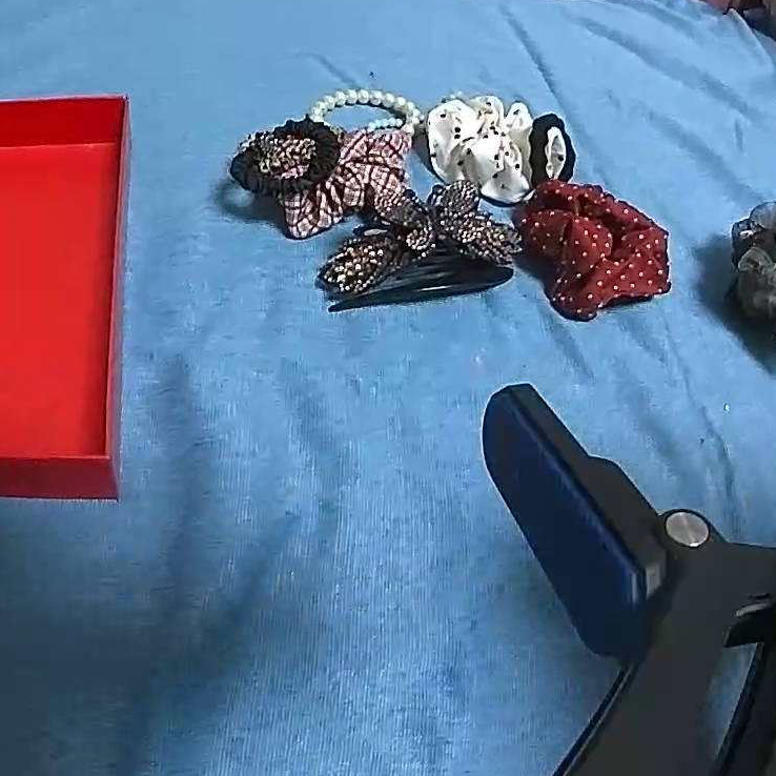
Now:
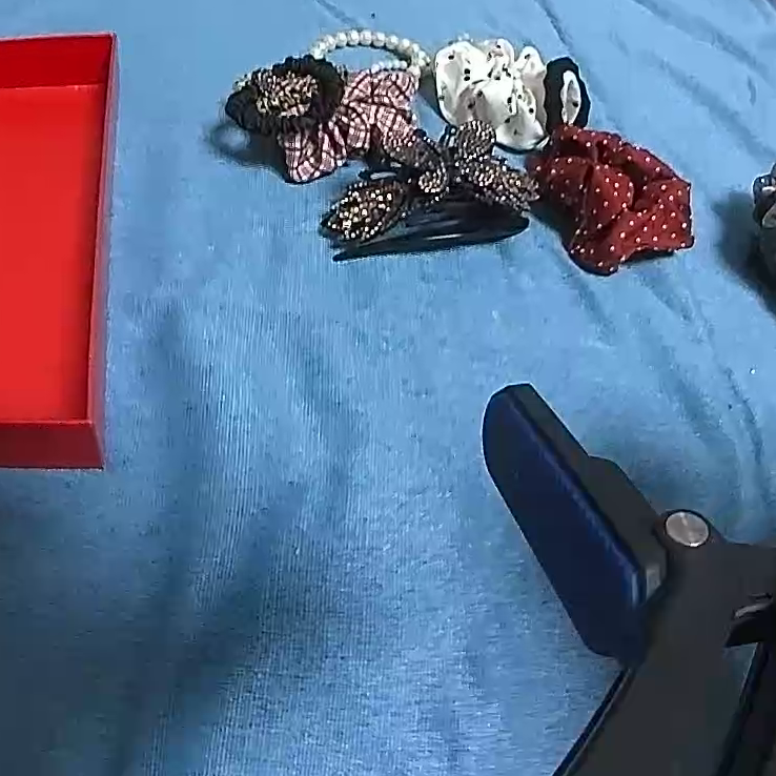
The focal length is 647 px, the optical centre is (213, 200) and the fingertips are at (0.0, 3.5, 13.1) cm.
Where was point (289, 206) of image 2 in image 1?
[289, 261]
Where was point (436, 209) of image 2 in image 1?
[424, 263]
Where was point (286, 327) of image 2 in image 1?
[284, 373]
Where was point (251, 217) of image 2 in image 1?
[254, 271]
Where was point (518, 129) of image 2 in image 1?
[505, 184]
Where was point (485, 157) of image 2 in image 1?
[470, 214]
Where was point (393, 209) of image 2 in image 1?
[384, 264]
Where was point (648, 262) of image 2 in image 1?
[626, 307]
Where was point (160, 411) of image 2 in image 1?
[168, 451]
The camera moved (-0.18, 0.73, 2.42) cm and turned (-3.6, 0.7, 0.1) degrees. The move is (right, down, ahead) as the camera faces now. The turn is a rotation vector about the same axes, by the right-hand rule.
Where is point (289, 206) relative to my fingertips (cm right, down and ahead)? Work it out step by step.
In image 1: (289, 261)
Lens distortion: small
Without the rotation = (289, 261) rotated by (3.6, -0.7, -0.1) degrees = (281, 220)
Shift in y = 220 − 206 = 14 px
Pixels from centre = 220 − 200 = 20 px
Depth = (focal length × move down − pixels from centre × move ahead) ÷ shift = (647 × 0.73 − 20 × 2.42) ÷ 14 = (472.31 − 48.4) ÷ 14 = 423.91 ÷ 14 = 30.3 cm
Right of the camera = (x − centre x) × depth ÷ focal length = (289 − 213) × 30.3 ÷ 647 = 3.6 cm
Down from the camera = (y − centre y) × depth ÷ focal length = (206 − 200) × 30.3 ÷ 647 = 0.3 cm
From the fingertips = (right, down, depth) − fingertips = (3.6, 0.3, 30.3) − (0.0, 3.5, 13.1) = (3.6, -3.2, 17.2) cm
Between the fingers? no
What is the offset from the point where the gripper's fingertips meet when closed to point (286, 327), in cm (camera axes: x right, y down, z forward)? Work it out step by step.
In image 1: (284, 373)
Lens distortion: too large to triangulate
Depth ≈ 25.2 cm
Right of the camera = (x − centre x) × depth ÷ focal length = (286 − 213) × 25.2 ÷ 647 = 2.8 cm
Down from the camera = (y − centre y) × depth ÷ focal length = (327 − 200) × 25.2 ÷ 647 = 4.9 cm
From the fingertips = (right, down, depth) − fingertips = (2.8, 4.9, 25.2) − (0.0, 3.5, 13.1) = (2.8, 1.4, 12.1) cm
Between the fingers? no
